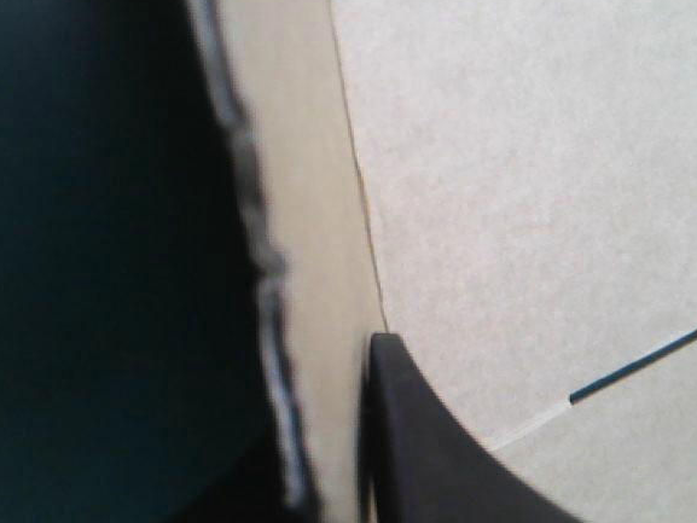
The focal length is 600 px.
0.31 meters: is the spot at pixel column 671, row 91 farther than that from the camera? no
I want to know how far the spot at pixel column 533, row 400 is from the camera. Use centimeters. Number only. 19.1
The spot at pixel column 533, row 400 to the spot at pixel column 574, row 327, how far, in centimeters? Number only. 2.6
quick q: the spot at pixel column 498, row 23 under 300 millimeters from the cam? yes
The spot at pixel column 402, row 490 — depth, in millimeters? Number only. 70
